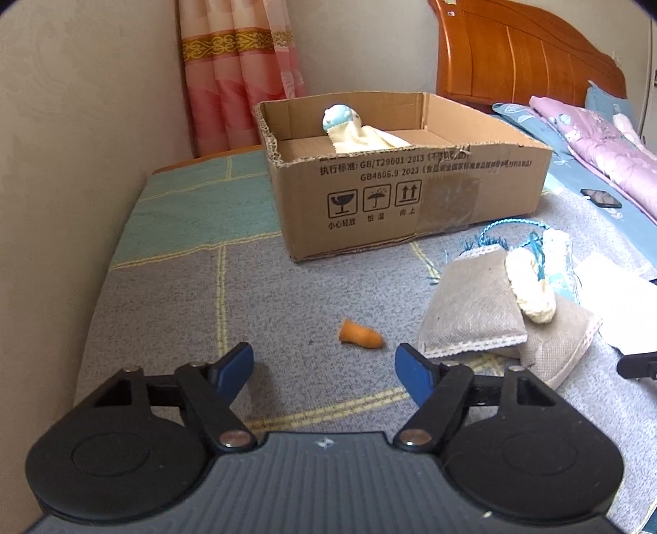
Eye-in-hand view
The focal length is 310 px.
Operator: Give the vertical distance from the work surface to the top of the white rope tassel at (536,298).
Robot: 2.2 inches
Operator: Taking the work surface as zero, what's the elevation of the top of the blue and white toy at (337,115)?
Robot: 2.1 inches
